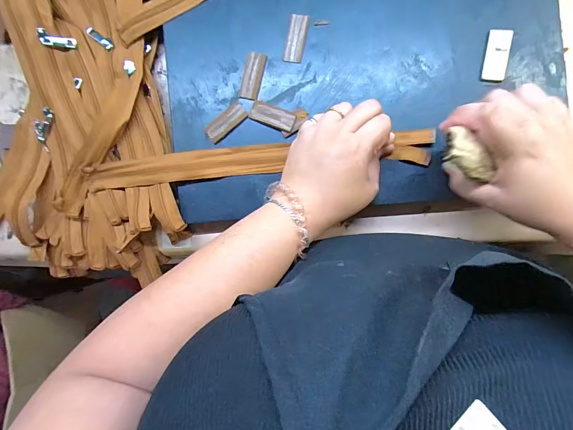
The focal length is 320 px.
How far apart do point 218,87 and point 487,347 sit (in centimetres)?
33.0

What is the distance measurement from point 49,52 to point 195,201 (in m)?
0.24

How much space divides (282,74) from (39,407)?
341mm

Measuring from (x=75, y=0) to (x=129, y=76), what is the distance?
0.346 feet

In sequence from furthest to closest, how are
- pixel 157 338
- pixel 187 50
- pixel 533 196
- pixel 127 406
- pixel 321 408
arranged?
pixel 187 50, pixel 533 196, pixel 157 338, pixel 127 406, pixel 321 408

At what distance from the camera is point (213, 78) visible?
1.141 feet

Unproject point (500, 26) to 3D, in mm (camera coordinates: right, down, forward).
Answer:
(212, -186, 314)

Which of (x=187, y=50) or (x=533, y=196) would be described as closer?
(x=533, y=196)

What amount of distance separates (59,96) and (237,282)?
1.030 feet

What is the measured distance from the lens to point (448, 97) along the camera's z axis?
320 mm

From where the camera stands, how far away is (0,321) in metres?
0.51

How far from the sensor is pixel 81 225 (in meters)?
0.38

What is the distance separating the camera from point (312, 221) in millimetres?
290

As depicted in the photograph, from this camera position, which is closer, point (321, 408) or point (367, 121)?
point (321, 408)

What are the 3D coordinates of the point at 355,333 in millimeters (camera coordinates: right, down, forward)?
(34, 58, 155)

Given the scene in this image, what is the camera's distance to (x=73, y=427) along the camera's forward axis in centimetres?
17.6

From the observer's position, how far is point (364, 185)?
0.958 feet

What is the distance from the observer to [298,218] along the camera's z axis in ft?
0.93

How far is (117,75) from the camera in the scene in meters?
0.36

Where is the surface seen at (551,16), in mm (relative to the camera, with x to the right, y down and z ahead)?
(258, -193, 308)

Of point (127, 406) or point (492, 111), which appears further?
point (492, 111)

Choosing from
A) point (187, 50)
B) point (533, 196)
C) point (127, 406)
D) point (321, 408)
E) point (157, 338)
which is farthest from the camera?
point (187, 50)

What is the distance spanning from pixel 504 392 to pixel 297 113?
0.930 feet
